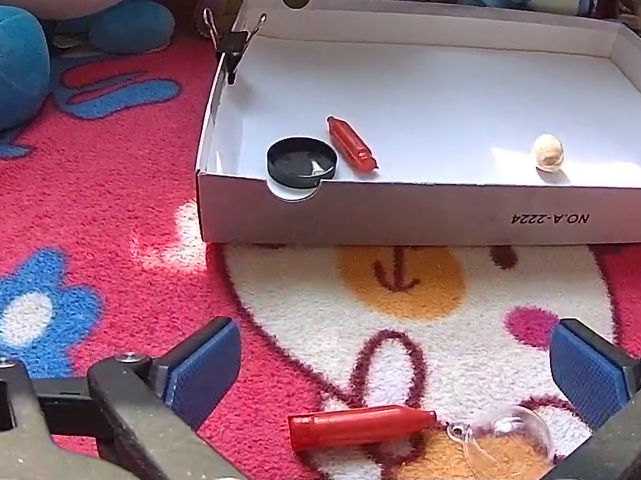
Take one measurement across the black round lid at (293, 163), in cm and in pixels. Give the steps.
True span: about 3.4 cm
Edge pixels: (266, 163), (336, 163)
Span in the image = 336 - 266 = 70 px
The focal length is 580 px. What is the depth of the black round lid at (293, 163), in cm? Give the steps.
Distance from the camera = focal length * true span / span in the image = 580 * 3.4 / 70 = 28.2 cm
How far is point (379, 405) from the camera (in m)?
0.18
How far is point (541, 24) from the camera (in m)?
0.43
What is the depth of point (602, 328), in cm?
22.4
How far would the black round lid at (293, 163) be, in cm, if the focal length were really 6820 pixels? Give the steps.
Distance from the camera = focal length * true span / span in the image = 6820 * 3.4 / 70 = 331.3 cm
